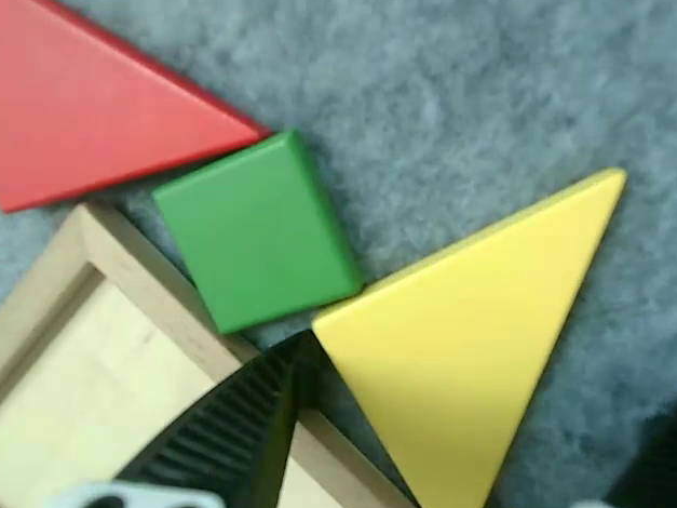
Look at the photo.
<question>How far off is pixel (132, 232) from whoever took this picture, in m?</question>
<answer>~0.117 m</answer>
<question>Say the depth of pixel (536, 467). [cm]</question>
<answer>~11.6 cm</answer>
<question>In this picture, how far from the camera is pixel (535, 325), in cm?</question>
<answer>~9.6 cm</answer>
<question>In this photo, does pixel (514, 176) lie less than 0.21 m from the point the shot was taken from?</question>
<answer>Yes</answer>
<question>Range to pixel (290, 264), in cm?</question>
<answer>~10.3 cm</answer>
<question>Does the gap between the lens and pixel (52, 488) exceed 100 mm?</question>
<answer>Yes</answer>
